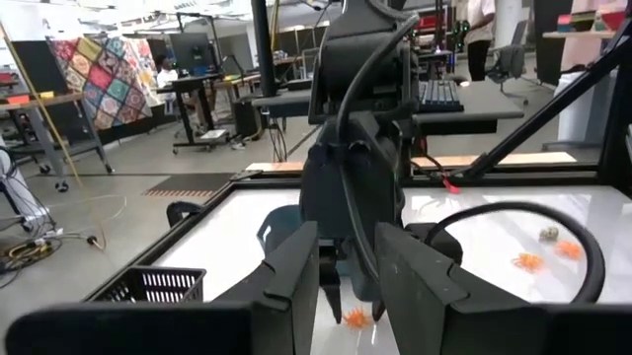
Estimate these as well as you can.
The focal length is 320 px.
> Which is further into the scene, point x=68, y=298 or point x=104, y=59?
Point x=104, y=59
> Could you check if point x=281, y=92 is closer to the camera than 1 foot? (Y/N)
N
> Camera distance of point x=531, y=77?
15.9 feet
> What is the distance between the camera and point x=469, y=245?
1.4 feet
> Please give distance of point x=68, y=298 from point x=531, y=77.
19.7 feet
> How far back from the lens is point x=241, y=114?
14.2 feet
